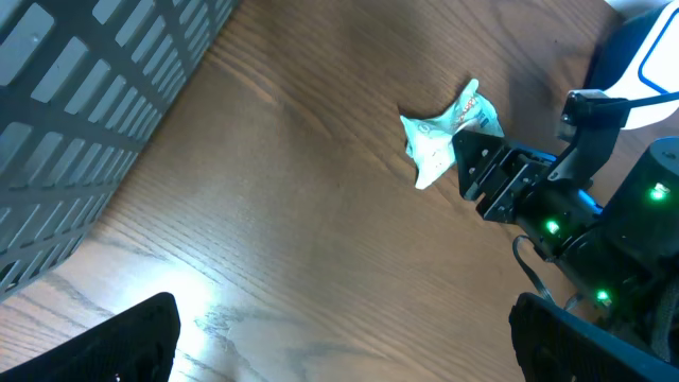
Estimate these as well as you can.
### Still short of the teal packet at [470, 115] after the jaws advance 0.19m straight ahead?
yes

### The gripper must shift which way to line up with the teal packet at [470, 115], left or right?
right

